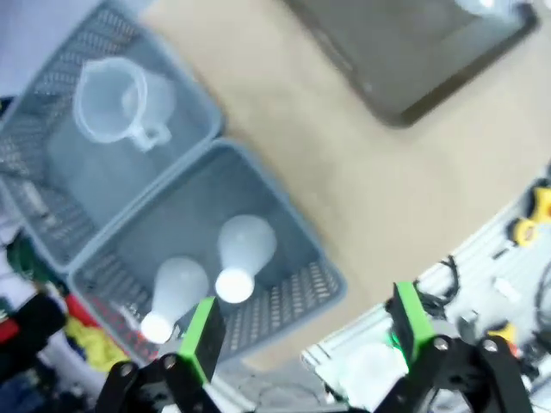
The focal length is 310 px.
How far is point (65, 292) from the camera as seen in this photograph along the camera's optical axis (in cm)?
136.7

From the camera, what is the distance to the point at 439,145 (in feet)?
1.37

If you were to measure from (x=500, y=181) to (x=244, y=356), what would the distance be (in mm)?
479

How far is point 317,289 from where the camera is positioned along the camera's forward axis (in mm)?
386

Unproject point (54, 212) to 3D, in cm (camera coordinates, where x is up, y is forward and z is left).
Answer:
(-0.2, 38.8, 33.5)

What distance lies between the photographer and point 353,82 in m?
0.39

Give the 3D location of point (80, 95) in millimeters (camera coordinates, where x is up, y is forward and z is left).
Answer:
(134, 295, 229)

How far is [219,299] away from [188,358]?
0.40 m

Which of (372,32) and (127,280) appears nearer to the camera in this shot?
(372,32)

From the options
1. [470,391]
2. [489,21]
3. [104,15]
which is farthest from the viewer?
[489,21]

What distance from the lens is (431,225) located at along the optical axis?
1.478 ft

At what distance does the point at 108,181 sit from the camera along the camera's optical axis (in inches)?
17.19

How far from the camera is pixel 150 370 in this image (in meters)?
0.09

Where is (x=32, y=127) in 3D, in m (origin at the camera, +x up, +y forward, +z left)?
(0.127, 0.358, 0.372)

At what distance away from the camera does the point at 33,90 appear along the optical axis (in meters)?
0.29

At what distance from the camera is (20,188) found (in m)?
0.34

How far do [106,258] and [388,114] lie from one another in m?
0.47

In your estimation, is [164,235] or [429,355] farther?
[164,235]

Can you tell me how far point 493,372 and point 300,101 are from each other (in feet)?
1.29

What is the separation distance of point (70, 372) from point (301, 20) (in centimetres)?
258.6

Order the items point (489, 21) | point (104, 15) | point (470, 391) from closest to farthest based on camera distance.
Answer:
point (470, 391) → point (104, 15) → point (489, 21)

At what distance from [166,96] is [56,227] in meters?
0.25

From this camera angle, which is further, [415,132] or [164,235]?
[164,235]
